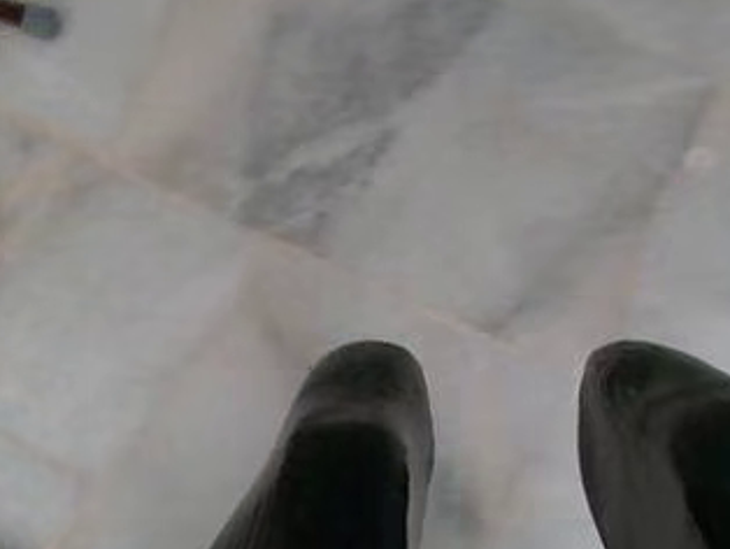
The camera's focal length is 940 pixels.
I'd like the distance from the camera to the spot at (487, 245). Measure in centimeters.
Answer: Around 69.3 cm
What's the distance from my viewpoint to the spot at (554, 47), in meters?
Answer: Around 0.725 m
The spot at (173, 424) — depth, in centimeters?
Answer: Around 70.0 cm
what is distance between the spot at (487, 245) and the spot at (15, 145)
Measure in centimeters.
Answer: Around 40.5 cm
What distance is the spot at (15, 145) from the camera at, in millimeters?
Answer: Around 795 mm
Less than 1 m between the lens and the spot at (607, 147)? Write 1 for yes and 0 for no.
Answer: 1
